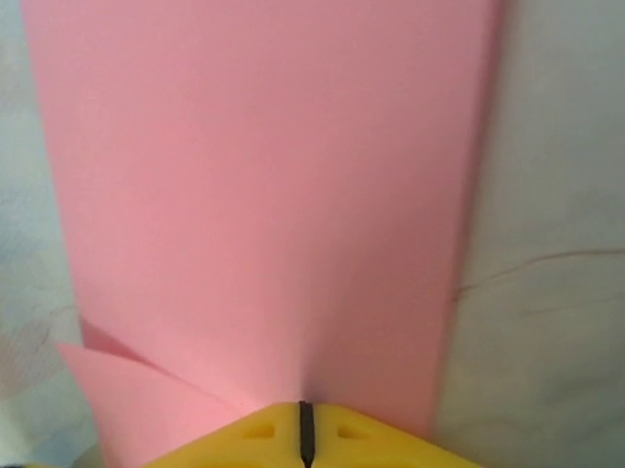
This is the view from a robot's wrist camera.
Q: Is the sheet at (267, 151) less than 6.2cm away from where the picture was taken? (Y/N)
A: N
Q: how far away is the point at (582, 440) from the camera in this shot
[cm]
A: 6.6cm
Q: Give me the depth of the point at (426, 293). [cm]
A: 7.3cm
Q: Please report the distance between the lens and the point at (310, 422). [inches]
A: 3.2in
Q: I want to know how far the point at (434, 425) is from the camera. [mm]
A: 79mm
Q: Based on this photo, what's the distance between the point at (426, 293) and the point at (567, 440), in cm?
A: 2.5cm
